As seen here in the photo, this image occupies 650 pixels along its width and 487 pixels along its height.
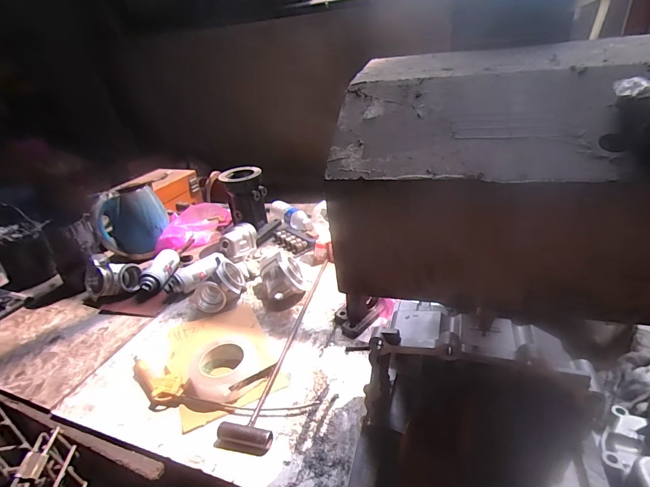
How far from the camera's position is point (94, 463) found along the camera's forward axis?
0.622 meters

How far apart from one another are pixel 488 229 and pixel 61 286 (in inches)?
45.62

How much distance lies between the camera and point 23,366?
2.515ft

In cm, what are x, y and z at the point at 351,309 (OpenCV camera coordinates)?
(5.6, 13.9, 77.9)

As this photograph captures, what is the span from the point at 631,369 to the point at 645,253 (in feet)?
1.518

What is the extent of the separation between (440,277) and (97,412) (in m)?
0.656

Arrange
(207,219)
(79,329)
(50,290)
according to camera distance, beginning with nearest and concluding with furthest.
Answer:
1. (79,329)
2. (50,290)
3. (207,219)

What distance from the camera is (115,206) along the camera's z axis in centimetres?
106.4

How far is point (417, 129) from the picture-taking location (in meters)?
0.271

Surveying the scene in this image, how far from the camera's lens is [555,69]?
0.890 feet

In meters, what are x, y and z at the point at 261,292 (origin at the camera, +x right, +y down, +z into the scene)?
(-0.158, 0.123, 0.923)

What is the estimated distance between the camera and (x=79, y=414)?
0.638 meters

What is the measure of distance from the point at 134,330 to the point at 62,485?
323 mm

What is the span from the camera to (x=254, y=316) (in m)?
0.839

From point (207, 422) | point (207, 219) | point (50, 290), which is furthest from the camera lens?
point (207, 219)

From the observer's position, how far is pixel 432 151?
256 mm

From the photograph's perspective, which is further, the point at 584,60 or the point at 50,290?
the point at 50,290

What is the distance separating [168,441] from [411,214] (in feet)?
1.832

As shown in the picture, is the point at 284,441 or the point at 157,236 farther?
the point at 157,236

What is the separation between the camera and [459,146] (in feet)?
0.828

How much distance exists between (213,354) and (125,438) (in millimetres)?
185

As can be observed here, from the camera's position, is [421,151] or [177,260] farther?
[177,260]

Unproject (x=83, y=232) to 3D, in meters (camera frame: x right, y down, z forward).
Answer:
(-0.658, -0.029, 1.013)
